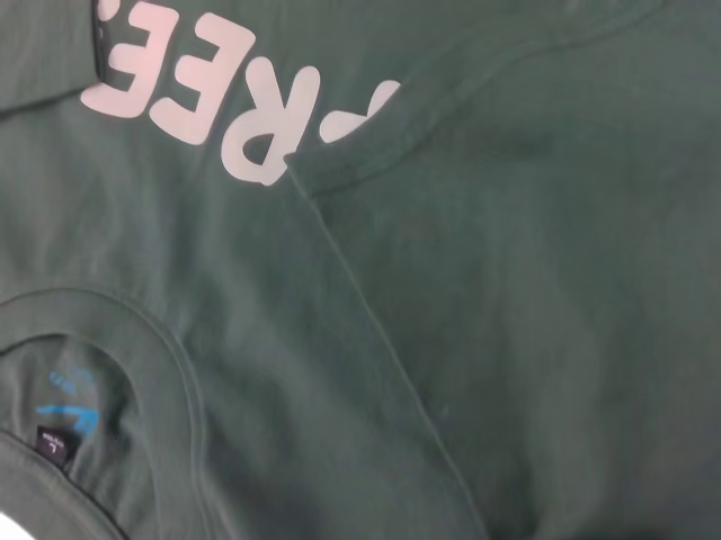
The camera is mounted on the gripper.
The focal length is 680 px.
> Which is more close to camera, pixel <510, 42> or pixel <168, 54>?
pixel <510, 42>
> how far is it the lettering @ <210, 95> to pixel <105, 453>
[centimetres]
around 15.1 cm
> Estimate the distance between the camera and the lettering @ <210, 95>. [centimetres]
around 28.8 cm
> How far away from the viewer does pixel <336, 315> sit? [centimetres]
around 24.5 cm
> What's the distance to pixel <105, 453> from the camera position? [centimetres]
around 27.0 cm
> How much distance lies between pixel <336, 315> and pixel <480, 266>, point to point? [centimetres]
around 5.5 cm
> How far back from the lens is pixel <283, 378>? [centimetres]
around 24.8 cm
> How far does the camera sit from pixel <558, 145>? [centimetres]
around 22.8 cm
